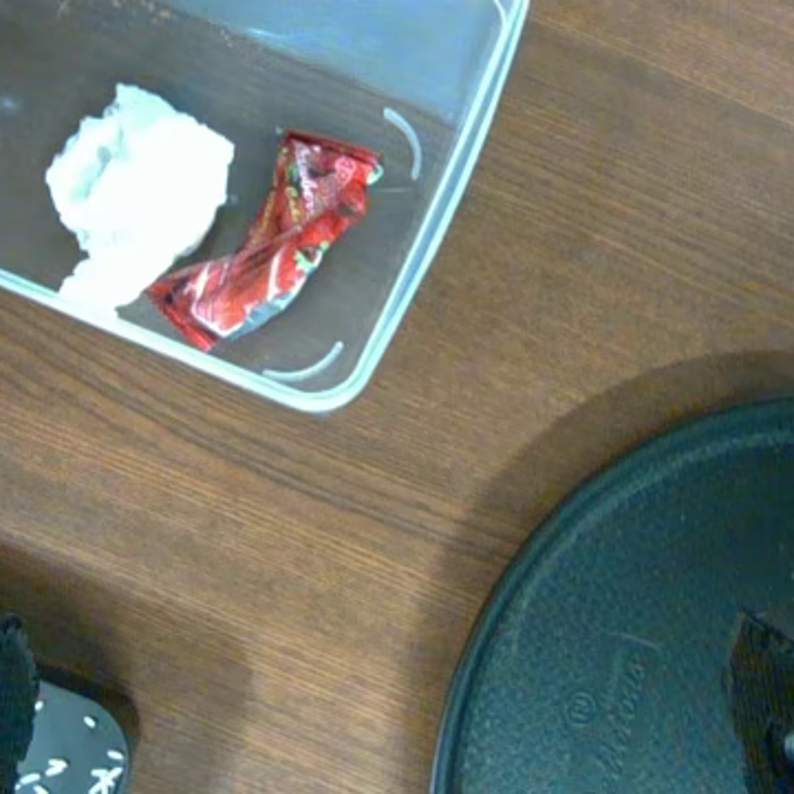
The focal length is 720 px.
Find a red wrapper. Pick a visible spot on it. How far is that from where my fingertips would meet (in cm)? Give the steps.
Where the fingertips would meet: at (378, 652), depth ~ 9.5 cm
Red wrapper: at (219, 296), depth ~ 29.7 cm
Ahead = object depth - fingertip depth = 29.7 - 9.5 = 20.2 cm
Right of the fingertips ~ -6.8 cm
Down from the fingertips ~ -7.6 cm
Straight-line distance = sqrt(ahead**2 + right**2 + down**2) = sqrt(20.2**2 + (-6.8)**2 + (-7.6)**2) = 22.6 cm
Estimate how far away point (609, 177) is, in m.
0.35
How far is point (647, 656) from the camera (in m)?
0.31
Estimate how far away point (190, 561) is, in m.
0.31
